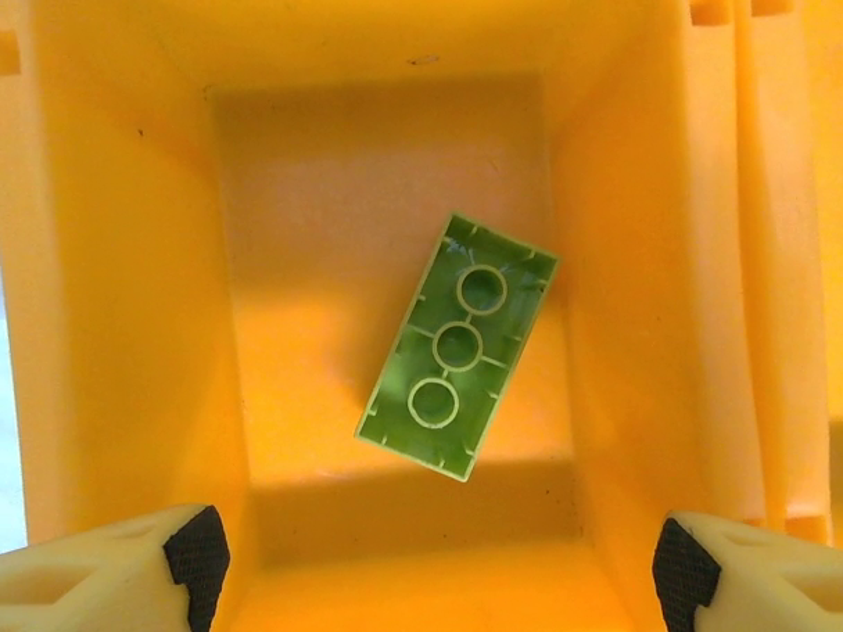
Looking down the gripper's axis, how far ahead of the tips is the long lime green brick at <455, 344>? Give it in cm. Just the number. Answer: 5.8
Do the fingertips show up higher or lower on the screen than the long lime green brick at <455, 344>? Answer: lower
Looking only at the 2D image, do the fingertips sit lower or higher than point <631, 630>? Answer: higher
